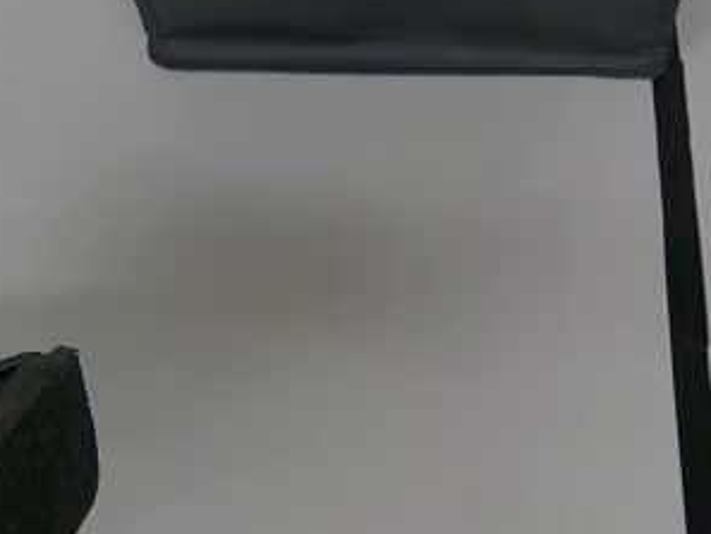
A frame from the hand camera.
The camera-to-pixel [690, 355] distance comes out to 450 millimetres.
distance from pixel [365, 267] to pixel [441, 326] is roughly 53 millimetres
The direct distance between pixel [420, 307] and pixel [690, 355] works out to 138 millimetres.
